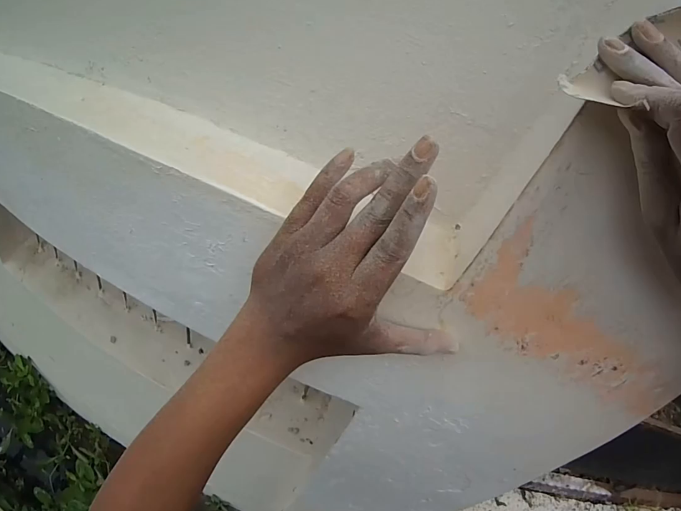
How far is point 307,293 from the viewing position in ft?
0.68

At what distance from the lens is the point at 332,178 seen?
8.11 inches

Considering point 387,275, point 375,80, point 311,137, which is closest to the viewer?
point 387,275

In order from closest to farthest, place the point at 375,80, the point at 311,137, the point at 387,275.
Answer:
1. the point at 387,275
2. the point at 375,80
3. the point at 311,137

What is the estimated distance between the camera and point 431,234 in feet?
0.84

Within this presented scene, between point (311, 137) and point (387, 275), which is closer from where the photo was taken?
point (387, 275)

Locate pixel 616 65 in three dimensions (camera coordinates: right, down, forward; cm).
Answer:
(10.6, -8.2, 11.2)

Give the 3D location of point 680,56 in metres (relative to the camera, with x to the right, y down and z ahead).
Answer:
(0.131, -0.088, 0.093)

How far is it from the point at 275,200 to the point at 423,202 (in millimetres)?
101

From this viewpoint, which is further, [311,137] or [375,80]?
[311,137]

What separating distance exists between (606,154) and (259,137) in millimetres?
228

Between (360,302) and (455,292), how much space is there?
64 millimetres

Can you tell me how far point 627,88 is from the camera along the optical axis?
0.353 feet

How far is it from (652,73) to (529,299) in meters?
0.15

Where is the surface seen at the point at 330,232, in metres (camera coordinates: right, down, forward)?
(-0.005, -0.012, 0.200)

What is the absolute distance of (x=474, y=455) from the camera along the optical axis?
33.5cm

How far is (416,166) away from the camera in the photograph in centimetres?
17.8

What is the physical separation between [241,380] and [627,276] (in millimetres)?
240

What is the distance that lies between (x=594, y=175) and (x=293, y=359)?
204 mm

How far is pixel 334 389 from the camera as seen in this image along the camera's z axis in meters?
0.33

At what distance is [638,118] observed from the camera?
0.350ft

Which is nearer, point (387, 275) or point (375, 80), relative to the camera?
point (387, 275)

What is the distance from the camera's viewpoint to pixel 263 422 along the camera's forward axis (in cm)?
61.7
